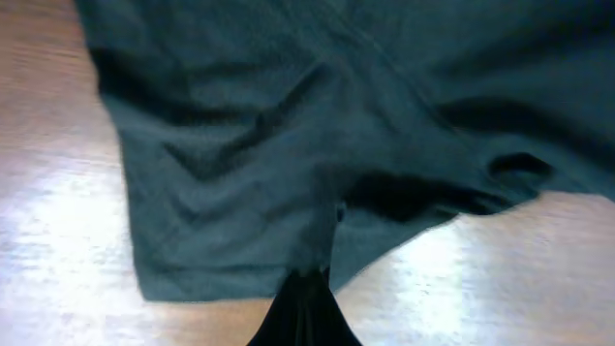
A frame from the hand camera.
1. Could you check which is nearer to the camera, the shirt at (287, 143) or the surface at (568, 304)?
the shirt at (287, 143)
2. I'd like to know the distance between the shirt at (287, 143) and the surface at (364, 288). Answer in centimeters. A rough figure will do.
11 cm
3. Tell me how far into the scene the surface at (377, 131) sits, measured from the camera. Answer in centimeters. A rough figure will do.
16 cm
